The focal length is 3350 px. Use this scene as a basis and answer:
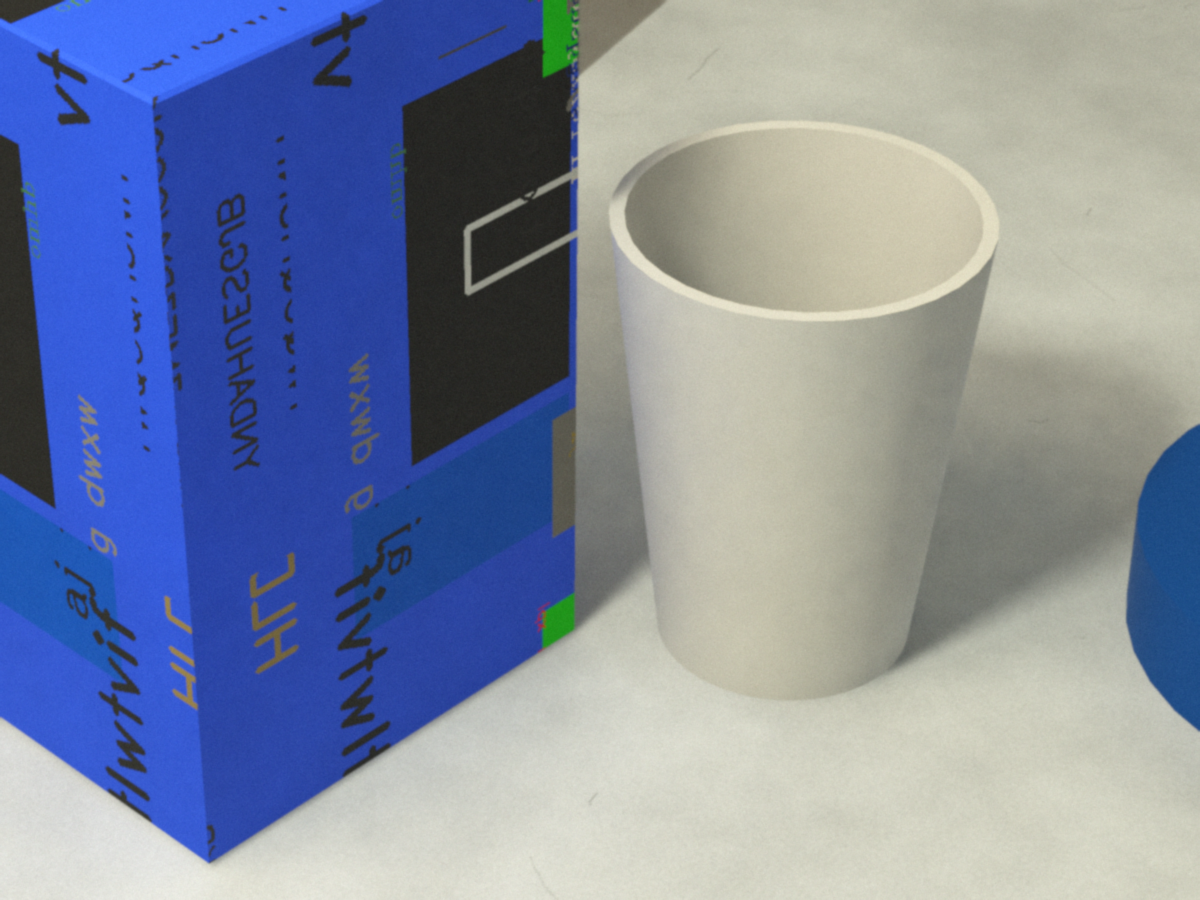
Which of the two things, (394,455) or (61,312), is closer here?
(61,312)

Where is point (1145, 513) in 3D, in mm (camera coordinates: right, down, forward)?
(113, 13, 694)

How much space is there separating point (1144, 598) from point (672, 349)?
0.396ft

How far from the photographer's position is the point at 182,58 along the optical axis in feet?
1.820

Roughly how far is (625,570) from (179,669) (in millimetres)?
132

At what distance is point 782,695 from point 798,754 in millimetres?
17

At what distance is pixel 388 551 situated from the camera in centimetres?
63.9

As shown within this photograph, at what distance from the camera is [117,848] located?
641mm

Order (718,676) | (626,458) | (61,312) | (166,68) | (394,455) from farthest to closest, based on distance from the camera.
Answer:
(626,458)
(718,676)
(394,455)
(61,312)
(166,68)

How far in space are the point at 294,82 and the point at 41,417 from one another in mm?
87

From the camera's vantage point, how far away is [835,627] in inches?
26.31

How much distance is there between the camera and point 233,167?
1.848ft

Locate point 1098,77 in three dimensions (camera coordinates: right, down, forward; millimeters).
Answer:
(134, -100, 899)

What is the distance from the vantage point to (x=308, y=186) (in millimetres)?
579

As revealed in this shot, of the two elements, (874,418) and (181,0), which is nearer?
(181,0)

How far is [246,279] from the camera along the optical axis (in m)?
0.577

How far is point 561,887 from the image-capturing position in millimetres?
634
